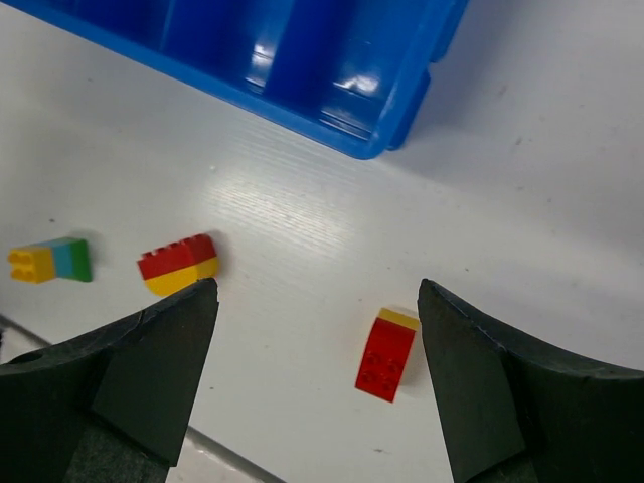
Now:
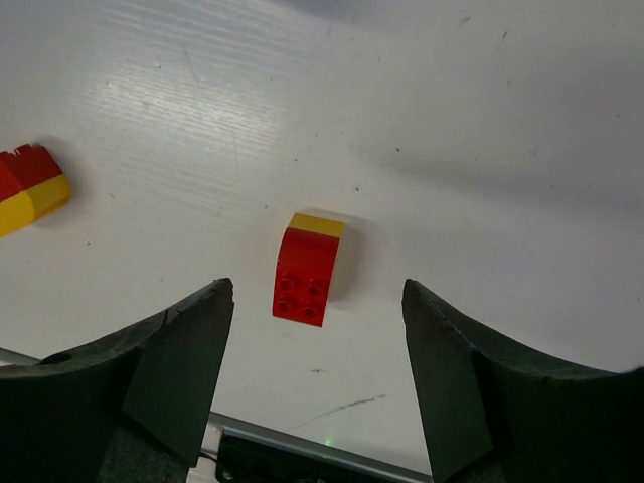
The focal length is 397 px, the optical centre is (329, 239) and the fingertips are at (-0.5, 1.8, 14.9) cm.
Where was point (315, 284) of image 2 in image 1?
[393, 364]
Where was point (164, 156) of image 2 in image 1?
[292, 253]
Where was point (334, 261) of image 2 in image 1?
[410, 348]
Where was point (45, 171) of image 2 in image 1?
[207, 253]
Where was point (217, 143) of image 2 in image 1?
[333, 249]
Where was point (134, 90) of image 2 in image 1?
[282, 207]
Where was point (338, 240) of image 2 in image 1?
[415, 333]
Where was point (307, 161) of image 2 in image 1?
[397, 270]
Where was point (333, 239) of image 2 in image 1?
[411, 331]
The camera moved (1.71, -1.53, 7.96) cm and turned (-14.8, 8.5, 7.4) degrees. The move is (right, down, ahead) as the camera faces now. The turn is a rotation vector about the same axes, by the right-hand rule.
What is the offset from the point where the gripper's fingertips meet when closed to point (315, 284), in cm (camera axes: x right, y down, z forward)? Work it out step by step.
Match in image 1: (393, 364)
Lens distortion: small
Corrected for the turn = (393, 364) rotated by (14.8, -8.5, -7.4) degrees = (340, 252)
Disparity in y = 252 - 284 = -32 px
Pixels from centre = 252 - 239 = 13 px
Depth = (focal length * move down - pixels from centre * move ahead) / disparity = (397 * (-1.53) - 13 * 7.96) / (-32) = (-607.41 - 103.48) / (-32) = -710.89 / (-32) = 22.2 cm
Right of the camera = (x - centre x) * depth / focal length = (315 - 329) * 22.2 / 397 = -0.8 cm
Down from the camera = (y - centre y) * depth / focal length = (284 - 239) * 22.2 / 397 = 2.5 cm
From the fingertips = (right, down, depth) - fingertips = (-0.8, 2.5, 22.2) - (-0.5, 1.8, 14.9) = (-0.3, 0.7, 7.3) cm
Between the fingers? no
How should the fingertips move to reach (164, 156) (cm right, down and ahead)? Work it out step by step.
Match in image 1: (292, 253)
Lens distortion: small
Corrected for the turn = (292, 253) rotated by (14.8, -8.5, -7.4) degrees = (225, 157)
Disparity in x = 225 - 164 = 61 px
Pixels from centre = 225 - 329 = -104 px
Depth = (focal length * move right - pixels from centre * move ahead) / disparity = (397 * 1.71 - (-104) * 7.96) / 61 = (678.87 - (-827.84)) / 61 = 1506.71 / 61 = 24.7 cm
Right of the camera = (x - centre x) * depth / focal length = (164 - 329) * 24.7 / 397 = -10.3 cm
Down from the camera = (y - centre y) * depth / focal length = (156 - 239) * 24.7 / 397 = -5.2 cm
From the fingertips = (right, down, depth) - fingertips = (-10.3, -5.2, 24.7) - (-0.5, 1.8, 14.9) = (-9.8, -7.0, 9.8) cm
Between the fingers? no
